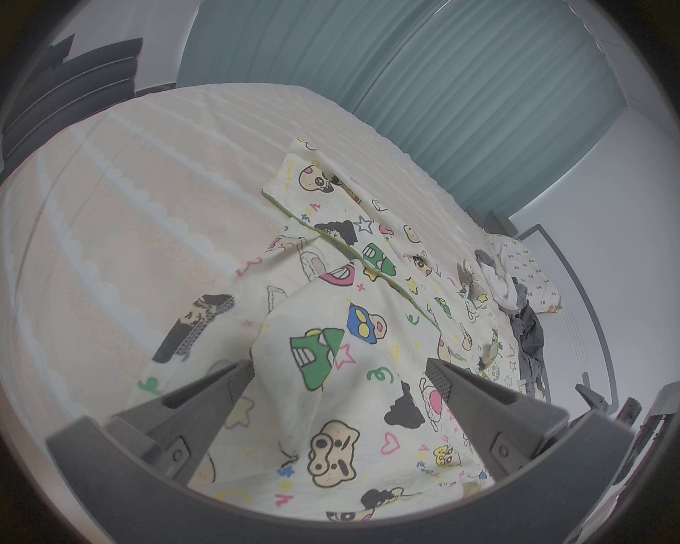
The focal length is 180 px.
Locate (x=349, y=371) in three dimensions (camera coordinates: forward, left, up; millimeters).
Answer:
(135, -8, -79)

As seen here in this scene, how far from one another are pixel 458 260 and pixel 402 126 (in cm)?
117.9

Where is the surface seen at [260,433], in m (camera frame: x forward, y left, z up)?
(0.081, 0.046, -0.096)

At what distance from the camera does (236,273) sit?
129 mm

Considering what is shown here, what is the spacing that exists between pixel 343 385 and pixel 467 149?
166.6 centimetres

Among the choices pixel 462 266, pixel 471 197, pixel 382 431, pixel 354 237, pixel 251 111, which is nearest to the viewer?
pixel 382 431

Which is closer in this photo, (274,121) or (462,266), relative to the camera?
(274,121)

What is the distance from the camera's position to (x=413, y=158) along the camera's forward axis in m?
1.205

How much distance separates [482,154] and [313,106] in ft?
4.279

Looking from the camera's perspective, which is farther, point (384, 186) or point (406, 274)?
point (384, 186)

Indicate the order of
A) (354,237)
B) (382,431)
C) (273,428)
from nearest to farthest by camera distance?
(273,428) < (382,431) < (354,237)

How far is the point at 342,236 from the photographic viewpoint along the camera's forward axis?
0.204 m

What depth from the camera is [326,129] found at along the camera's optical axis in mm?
447

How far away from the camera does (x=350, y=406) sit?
118mm

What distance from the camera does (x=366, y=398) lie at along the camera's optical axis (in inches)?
5.04

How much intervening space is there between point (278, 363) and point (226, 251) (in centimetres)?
9.8

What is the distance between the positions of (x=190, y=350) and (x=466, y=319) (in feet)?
1.233

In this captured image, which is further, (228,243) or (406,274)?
(406,274)

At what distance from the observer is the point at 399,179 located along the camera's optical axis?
0.517m

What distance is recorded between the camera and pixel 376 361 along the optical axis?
152mm

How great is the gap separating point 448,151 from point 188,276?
1.626 m

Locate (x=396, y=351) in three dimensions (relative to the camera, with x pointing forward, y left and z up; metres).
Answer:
(0.174, -0.059, -0.082)

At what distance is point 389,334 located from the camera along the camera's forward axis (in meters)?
0.182
